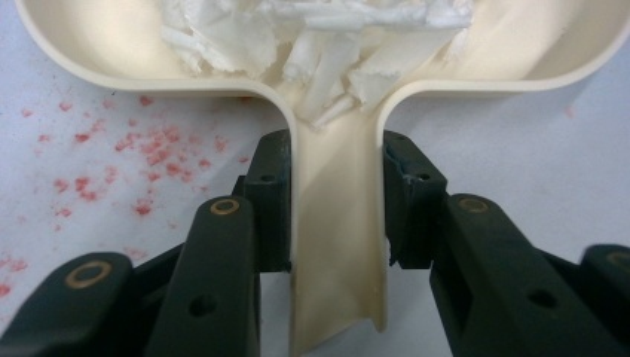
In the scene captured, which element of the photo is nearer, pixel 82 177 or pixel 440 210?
pixel 440 210

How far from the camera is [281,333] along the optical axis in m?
0.109

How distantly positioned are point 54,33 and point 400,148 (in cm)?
9.6

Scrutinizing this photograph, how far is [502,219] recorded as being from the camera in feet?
0.208

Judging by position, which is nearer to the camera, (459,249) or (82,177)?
(459,249)

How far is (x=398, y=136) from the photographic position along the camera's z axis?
0.296 ft

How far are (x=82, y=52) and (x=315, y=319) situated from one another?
0.101 meters

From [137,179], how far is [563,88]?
14.9 centimetres

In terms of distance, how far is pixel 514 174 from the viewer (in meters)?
0.111

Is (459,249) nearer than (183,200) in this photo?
Yes

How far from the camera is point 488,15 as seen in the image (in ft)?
0.328

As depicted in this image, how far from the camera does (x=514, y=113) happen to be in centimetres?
11.1

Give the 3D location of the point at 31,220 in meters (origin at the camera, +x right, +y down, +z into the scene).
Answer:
(-0.093, 0.014, 0.105)

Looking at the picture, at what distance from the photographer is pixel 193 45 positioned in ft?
0.291

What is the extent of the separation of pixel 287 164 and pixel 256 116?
3.5 centimetres

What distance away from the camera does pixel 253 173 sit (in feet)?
0.236

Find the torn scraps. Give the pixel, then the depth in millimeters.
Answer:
(312, 45), 84 millimeters

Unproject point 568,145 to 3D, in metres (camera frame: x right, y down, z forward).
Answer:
(0.088, -0.012, 0.112)
